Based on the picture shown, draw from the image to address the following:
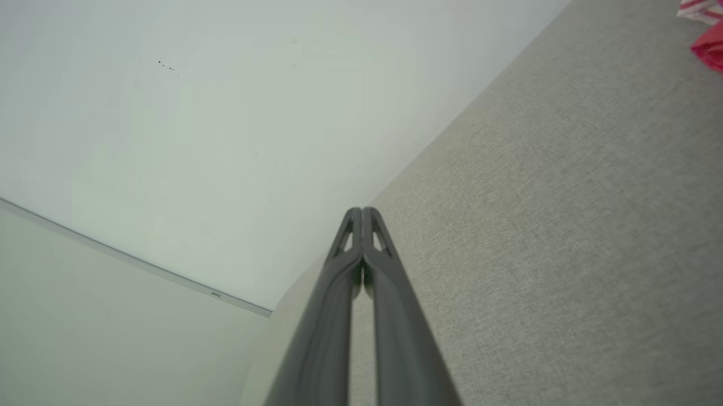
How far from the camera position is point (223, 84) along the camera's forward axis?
61.7cm

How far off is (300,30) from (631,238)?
0.592 m

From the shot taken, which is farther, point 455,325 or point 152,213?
point 152,213

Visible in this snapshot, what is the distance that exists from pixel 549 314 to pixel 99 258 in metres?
1.401

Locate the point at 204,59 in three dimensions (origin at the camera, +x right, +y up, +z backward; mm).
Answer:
(-338, 305, -587)

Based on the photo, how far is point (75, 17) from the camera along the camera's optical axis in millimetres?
564

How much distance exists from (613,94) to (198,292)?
1.322 metres

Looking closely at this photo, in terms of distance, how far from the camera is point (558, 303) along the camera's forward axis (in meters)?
0.166

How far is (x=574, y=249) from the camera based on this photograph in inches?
6.80

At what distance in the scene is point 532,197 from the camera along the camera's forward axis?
0.217 meters

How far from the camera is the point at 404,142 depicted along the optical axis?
0.660m

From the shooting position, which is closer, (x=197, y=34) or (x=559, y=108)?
(x=559, y=108)

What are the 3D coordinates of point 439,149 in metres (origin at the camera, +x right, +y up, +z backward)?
(0.117, 0.074, -0.404)

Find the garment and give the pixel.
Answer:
[709, 48]

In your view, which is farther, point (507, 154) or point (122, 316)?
point (122, 316)

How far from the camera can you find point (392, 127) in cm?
63.8

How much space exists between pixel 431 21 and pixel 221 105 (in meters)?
0.494

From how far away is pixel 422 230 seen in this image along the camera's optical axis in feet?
1.049
